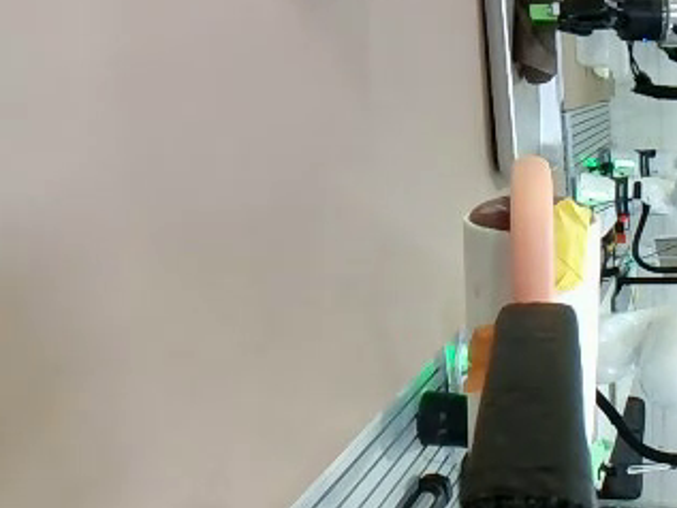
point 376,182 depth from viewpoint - 23.7 in
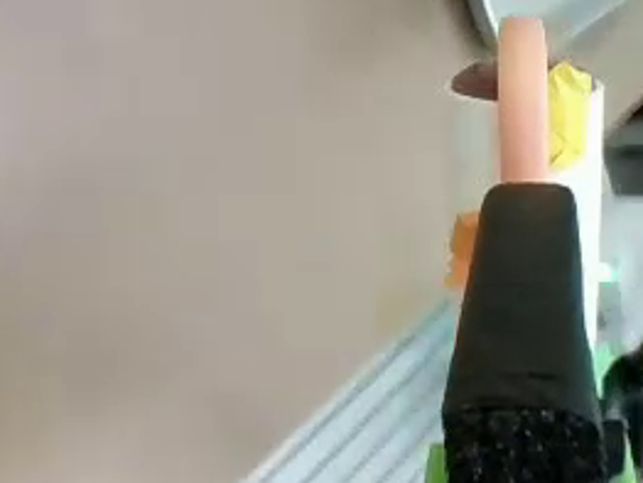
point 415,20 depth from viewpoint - 24.5 in
